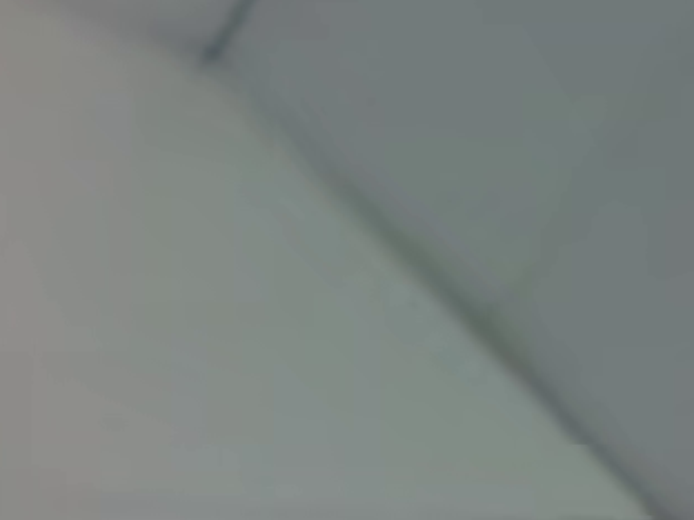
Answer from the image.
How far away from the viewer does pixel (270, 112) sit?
roughly 113.2 cm
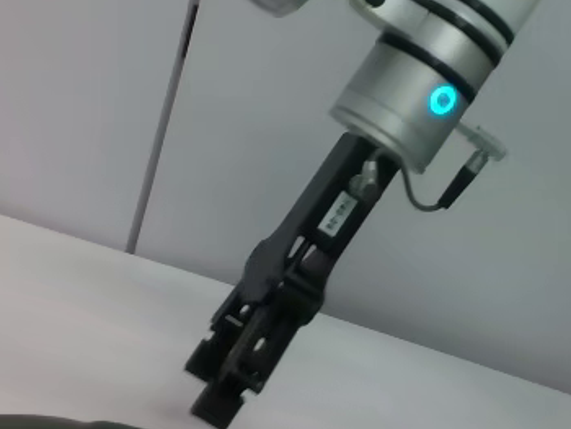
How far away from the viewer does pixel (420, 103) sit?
roughly 45.8 cm
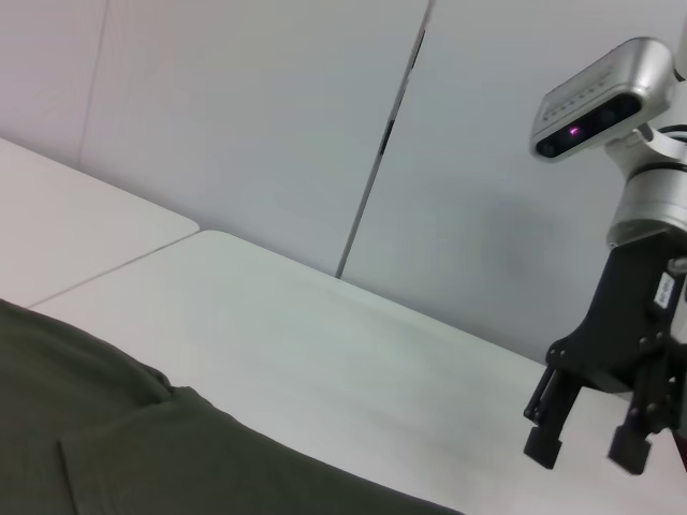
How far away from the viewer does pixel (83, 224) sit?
roughly 71.6 cm
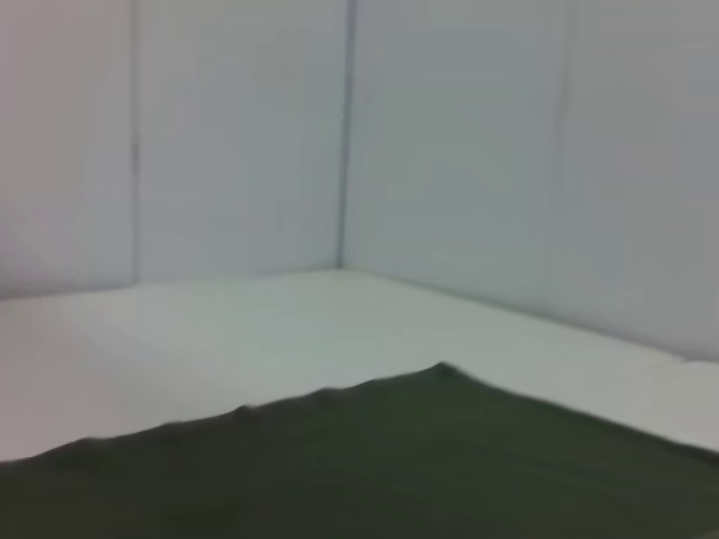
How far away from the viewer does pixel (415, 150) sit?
roughly 120.3 cm
